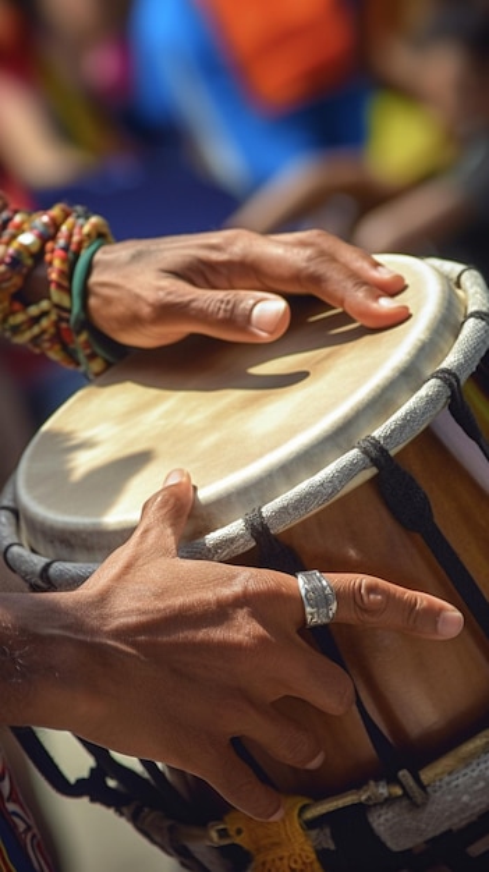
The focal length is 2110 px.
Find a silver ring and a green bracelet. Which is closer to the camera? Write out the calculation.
Silver ring: at (316, 598), depth ≈ 89.0 cm
Green bracelet: at (80, 309), depth ≈ 108.5 cm
Comparison: 89.0 < 108.5
Closer to the camera: silver ring
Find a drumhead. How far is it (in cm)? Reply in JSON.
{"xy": [229, 418], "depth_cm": 97.0}
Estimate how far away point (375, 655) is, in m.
0.92
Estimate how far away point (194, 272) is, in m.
1.03
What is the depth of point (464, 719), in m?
0.93
